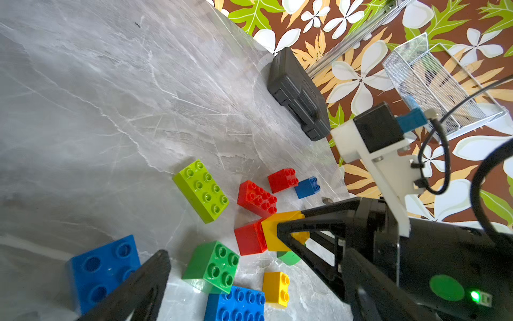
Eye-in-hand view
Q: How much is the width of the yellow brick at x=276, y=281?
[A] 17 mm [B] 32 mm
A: [B] 32 mm
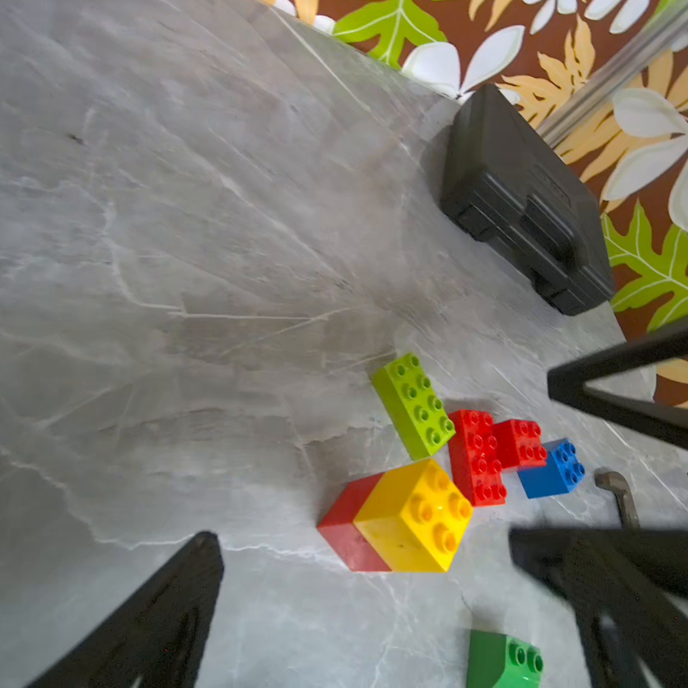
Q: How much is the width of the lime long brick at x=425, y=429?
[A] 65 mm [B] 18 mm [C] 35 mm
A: [C] 35 mm
